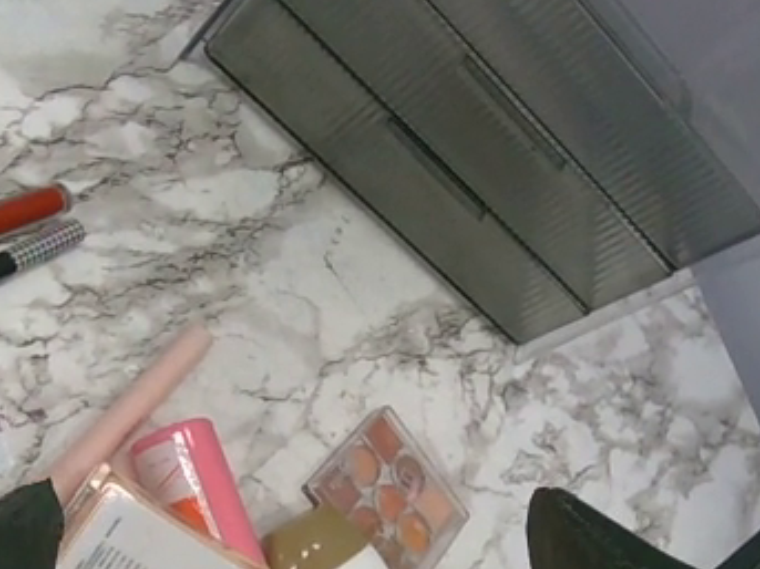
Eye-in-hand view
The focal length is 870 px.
Sweeping sideways from the photo's centre, which direction gets you to the ribbed grey drawer @ column 262, row 45 before you hit the edge, right or left? left
If the left and right halves of the photo were swapped, would the part of the ribbed grey drawer @ column 262, row 45 end up in the left half? no
